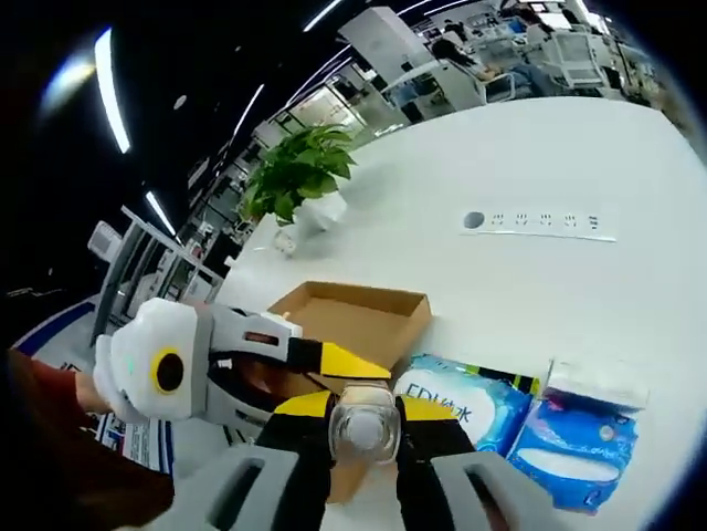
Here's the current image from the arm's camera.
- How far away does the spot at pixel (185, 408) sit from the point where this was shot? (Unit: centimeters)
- 9.6 cm.
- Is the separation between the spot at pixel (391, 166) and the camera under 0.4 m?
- No.
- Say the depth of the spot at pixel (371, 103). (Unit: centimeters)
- 394.8 cm.
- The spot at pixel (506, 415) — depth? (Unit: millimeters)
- 152 mm.
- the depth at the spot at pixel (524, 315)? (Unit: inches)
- 9.2 in.
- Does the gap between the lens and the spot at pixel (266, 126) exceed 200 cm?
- Yes.
